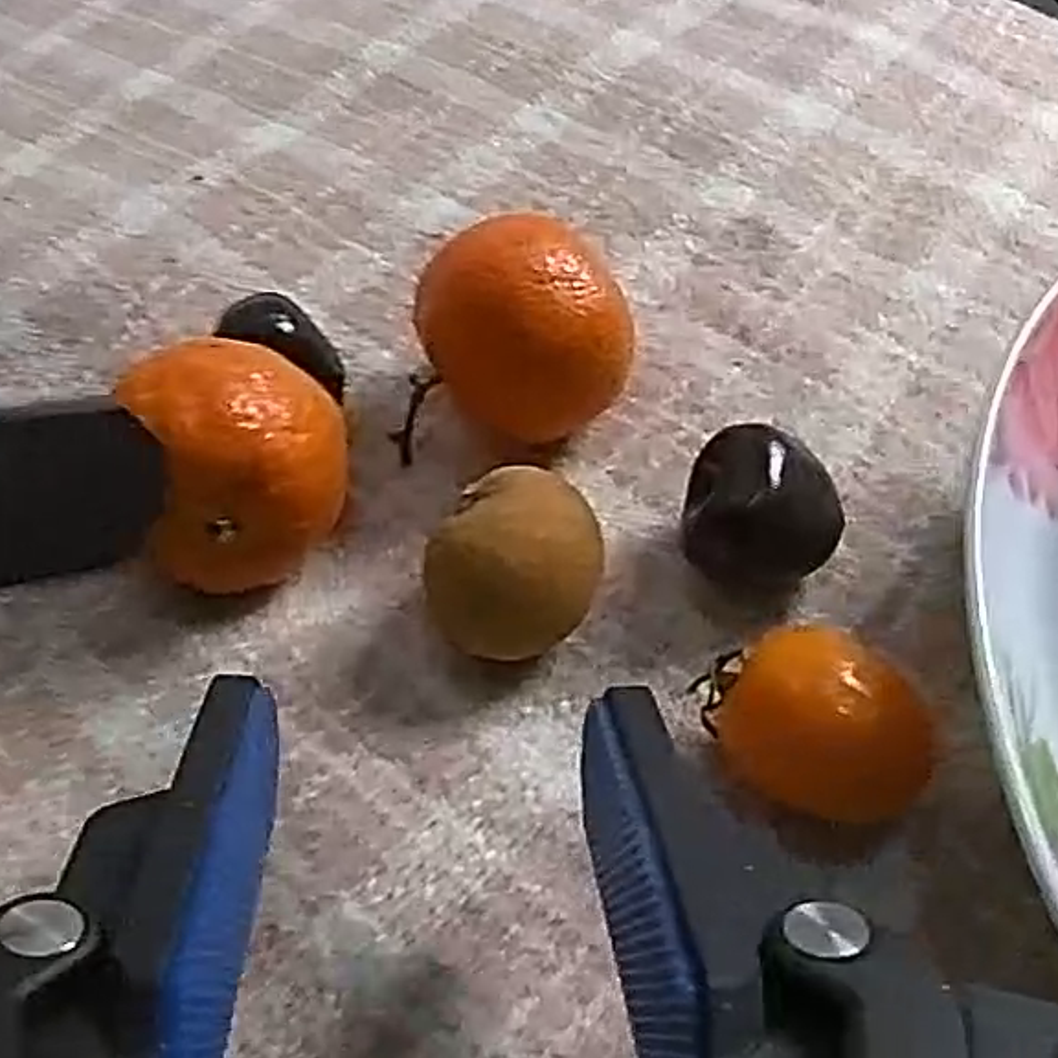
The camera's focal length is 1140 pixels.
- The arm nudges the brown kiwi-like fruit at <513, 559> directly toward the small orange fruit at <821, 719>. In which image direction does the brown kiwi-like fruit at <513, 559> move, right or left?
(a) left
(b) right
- (b) right
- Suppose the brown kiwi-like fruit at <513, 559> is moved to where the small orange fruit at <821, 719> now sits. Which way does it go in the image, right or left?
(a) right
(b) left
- (a) right
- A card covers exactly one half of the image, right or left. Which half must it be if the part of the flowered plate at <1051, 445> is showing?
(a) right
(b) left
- (b) left
